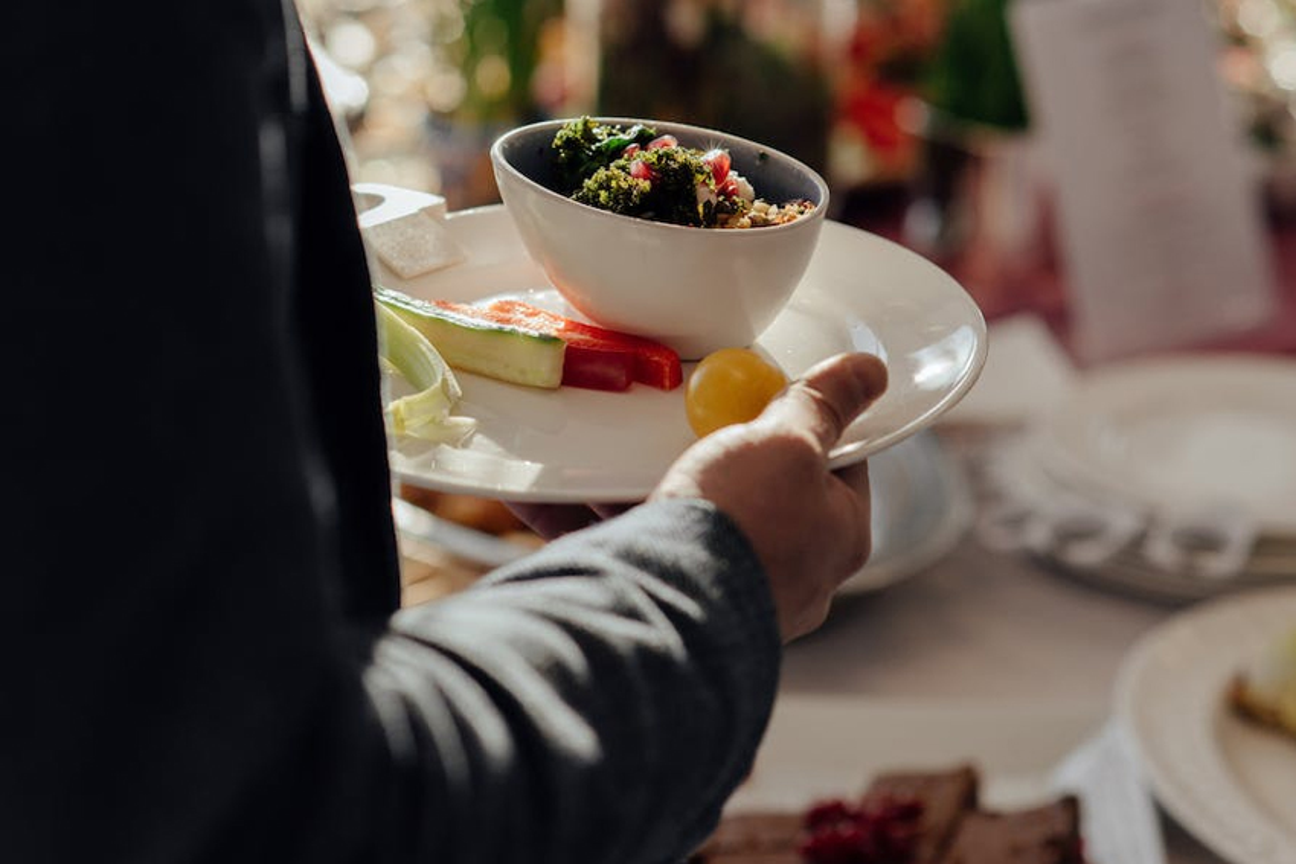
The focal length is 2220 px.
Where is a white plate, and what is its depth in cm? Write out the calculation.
Position in the image: (653, 421)
Opposite edges: (392, 453), (982, 325)
Size in pixels = √((982 − 392)² + (453 − 325)²) = 604 px
True size ≈ 23.8 cm
Depth = focal length × true size / size in pixels = 2220 × 23.8 / 604 = 87.5 cm
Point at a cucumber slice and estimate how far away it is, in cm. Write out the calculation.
Position in the image: (482, 342)
Opposite edges: (374, 294), (561, 374)
Size in pixels = √((561 − 374)² + (374 − 294)²) = 203 px
True size ≈ 8.1 cm
Depth = focal length × true size / size in pixels = 2220 × 8.1 / 203 = 88.6 cm
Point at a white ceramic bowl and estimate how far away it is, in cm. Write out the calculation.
Position in the image: (662, 255)
Opposite edges: (510, 212), (802, 273)
Size in pixels = √((802 − 510)² + (273 − 212)²) = 298 px
True size ≈ 11.8 cm
Depth = focal length × true size / size in pixels = 2220 × 11.8 / 298 = 87.9 cm
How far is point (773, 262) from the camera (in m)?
0.866
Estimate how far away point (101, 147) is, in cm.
60.5
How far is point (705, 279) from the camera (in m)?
0.863
